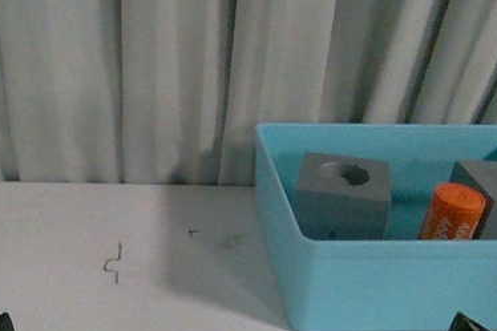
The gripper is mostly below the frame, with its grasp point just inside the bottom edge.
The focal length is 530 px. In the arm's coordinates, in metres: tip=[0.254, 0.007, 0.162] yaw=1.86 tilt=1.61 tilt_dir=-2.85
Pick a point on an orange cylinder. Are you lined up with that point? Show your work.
Orange cylinder: pixel (456, 208)
Going straight down, the gripper lands: below the image
Error right in the image ≈ 0.244 m
Error up in the image ≈ 0.325 m
Image right, in the arm's axes = (cos(yaw), sin(yaw)) = (cos(1.86), sin(1.86)) = (-0.285, 0.958)
Image up, in the arm's axes = (-sin(yaw), cos(yaw)) = (-0.958, -0.285)
Move = error right × image right + error up × image up = 0.244 × (-0.285, 0.958) + 0.325 × (-0.958, -0.285) = (-0.381, 0.141) m
Goal = tip + move = (0.254, 0.007) + (-0.381, 0.141) = (-0.127, 0.148) m
Distance to move = √((-0.381)² + 0.141²) = 0.406 m
Lined up (within 0.02 m)? 0.406 ≥ 0.02, so no
